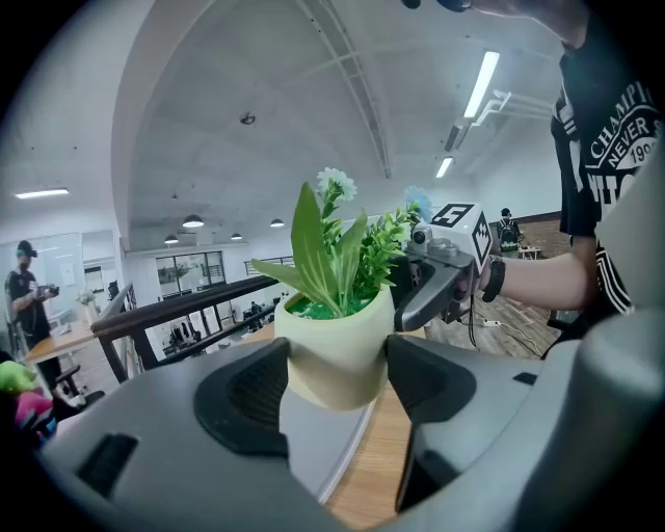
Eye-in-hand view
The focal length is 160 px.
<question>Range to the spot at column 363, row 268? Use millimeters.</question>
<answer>~121 millimeters.</answer>
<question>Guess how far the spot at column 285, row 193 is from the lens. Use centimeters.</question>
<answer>~559.9 centimeters.</answer>
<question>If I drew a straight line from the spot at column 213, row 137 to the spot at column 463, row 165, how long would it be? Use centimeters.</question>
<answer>~647.3 centimeters.</answer>
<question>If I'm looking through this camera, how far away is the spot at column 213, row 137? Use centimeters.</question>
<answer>~206.9 centimeters.</answer>
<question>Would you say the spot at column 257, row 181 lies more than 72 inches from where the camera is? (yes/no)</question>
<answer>Yes.</answer>
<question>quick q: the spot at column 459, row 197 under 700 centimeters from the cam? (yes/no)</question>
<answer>Yes.</answer>
